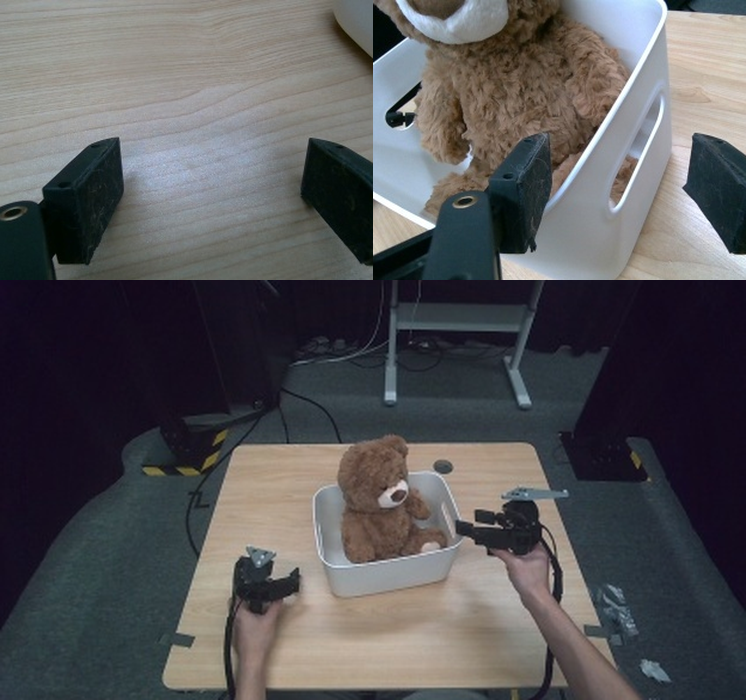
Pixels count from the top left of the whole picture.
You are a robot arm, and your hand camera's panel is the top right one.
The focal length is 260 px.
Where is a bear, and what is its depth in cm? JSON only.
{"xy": [519, 94], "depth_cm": 19.3}
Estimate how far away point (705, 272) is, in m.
0.195
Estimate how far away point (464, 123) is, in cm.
23.1
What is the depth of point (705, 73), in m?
0.319
